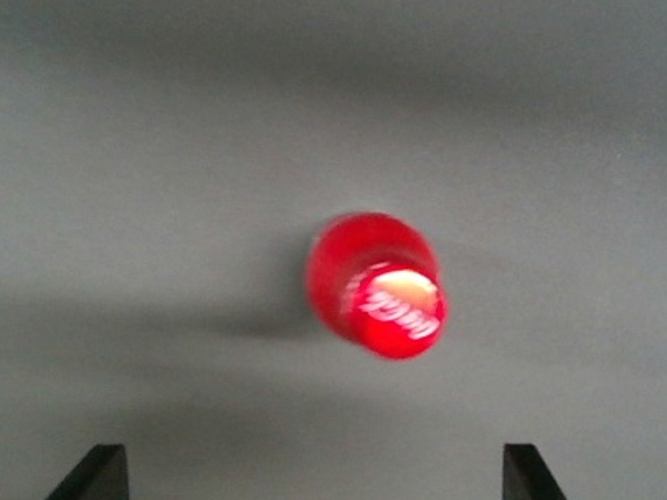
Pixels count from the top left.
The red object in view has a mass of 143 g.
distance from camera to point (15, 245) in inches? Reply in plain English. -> 13.2 inches, roughly.
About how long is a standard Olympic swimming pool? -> 50 metres
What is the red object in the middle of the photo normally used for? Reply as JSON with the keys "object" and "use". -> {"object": "bottle", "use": "holding a drink"}
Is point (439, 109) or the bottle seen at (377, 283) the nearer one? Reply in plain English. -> I'd say the bottle seen at (377, 283).
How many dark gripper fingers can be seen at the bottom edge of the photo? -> There are two dark gripper fingers at the bottom edge.
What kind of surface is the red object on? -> The red object is on a plain grey surface.
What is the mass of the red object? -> 143 g
